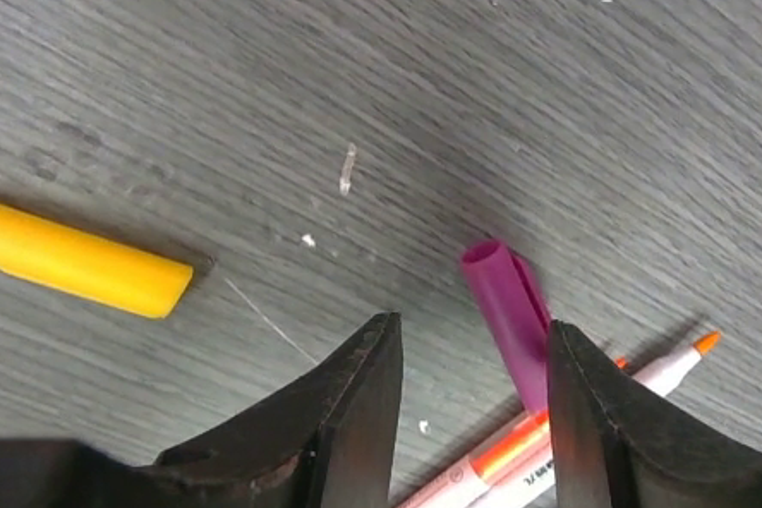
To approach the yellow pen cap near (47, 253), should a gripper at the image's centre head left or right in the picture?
Left.

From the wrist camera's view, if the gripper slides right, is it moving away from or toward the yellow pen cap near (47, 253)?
Away from.

